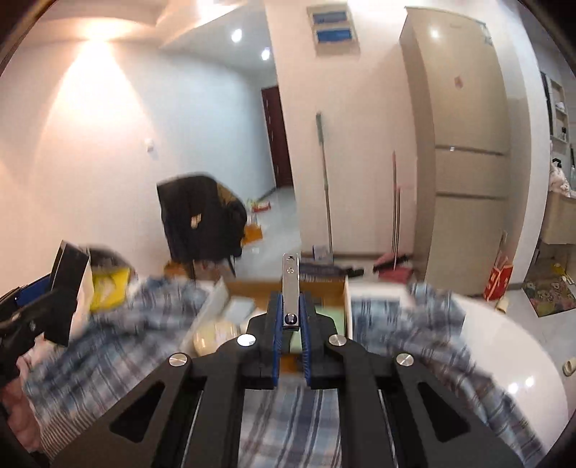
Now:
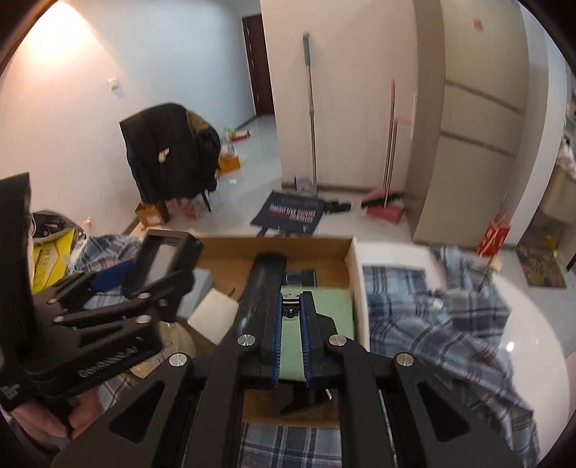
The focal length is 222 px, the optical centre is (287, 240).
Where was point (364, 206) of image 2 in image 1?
[375, 270]
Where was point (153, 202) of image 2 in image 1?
[182, 262]
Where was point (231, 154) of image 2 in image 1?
[254, 225]
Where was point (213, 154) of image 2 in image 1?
[240, 224]
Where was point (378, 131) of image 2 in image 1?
[385, 199]
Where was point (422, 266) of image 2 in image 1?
[398, 296]
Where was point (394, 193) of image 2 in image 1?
[403, 256]
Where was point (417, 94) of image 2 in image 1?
[417, 159]
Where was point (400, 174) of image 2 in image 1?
[407, 237]
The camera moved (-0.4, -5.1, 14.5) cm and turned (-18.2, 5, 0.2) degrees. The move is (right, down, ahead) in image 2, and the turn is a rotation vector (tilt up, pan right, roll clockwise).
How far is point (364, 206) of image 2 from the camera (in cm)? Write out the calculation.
In image 1: (375, 270)
Lens distortion: too large to triangulate
Depth ≈ 139.9 cm
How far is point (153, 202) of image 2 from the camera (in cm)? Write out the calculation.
In image 1: (182, 262)
Lens distortion: too large to triangulate
Depth ≈ 133.0 cm
